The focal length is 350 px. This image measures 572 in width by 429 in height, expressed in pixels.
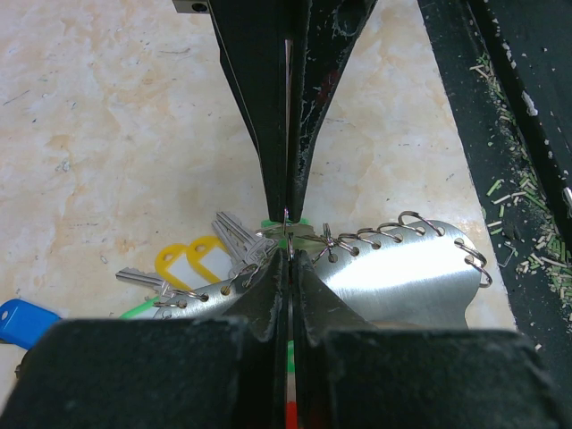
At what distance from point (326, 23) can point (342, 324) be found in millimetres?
78

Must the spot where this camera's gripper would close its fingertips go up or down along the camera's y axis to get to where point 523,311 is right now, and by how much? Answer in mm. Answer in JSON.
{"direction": "down", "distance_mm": 30}

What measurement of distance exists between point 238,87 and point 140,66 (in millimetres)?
215

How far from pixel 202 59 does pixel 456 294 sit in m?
0.241

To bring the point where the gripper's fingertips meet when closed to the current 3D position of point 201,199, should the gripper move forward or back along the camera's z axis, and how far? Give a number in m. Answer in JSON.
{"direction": "forward", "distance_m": 0.069}

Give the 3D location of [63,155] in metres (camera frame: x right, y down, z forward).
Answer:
(-0.167, -0.043, 0.254)

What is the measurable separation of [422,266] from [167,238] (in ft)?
0.475

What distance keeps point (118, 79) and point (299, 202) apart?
0.222 meters

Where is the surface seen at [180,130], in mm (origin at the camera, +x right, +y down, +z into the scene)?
(-78, -60, 244)

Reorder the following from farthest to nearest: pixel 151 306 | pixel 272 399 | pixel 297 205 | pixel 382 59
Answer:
1. pixel 382 59
2. pixel 151 306
3. pixel 297 205
4. pixel 272 399

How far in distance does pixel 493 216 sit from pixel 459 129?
63mm

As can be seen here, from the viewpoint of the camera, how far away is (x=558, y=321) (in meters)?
0.172

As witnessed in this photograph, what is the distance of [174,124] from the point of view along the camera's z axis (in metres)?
0.247

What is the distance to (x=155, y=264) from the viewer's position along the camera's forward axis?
20.2 cm

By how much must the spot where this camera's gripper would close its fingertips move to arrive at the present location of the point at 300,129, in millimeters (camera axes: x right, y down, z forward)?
(2, -48, -33)

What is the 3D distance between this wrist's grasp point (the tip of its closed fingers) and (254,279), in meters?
0.021

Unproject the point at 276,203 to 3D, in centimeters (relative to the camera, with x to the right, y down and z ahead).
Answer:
(-0.6, -0.5, 14.0)

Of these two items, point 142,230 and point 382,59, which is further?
point 382,59

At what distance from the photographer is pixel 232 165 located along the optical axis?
22.4 cm

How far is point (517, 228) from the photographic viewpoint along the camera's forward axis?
0.636 feet

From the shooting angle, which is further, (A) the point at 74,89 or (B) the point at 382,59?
(A) the point at 74,89

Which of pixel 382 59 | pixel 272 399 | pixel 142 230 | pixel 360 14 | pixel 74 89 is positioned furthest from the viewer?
pixel 74 89

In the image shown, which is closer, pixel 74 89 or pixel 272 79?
pixel 272 79

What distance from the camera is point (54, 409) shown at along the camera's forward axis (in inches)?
1.16

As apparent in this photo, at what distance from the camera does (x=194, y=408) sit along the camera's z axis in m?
0.029

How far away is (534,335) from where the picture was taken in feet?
0.562

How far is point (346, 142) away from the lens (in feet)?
0.712
